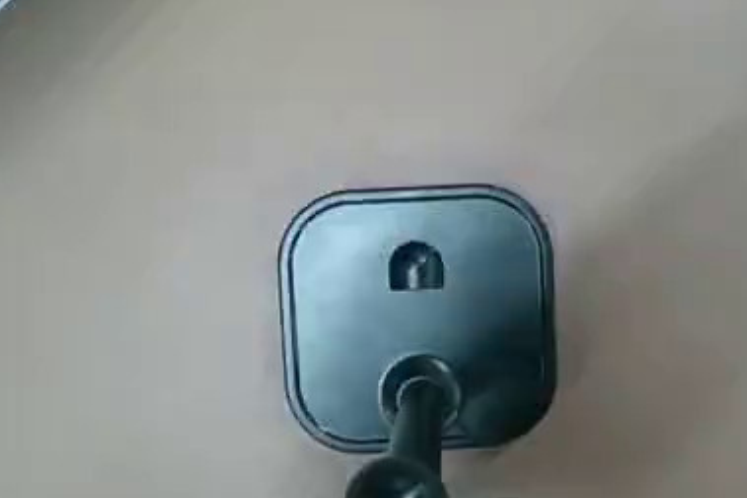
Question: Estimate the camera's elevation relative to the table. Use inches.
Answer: 14

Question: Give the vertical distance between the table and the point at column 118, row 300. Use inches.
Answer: 0

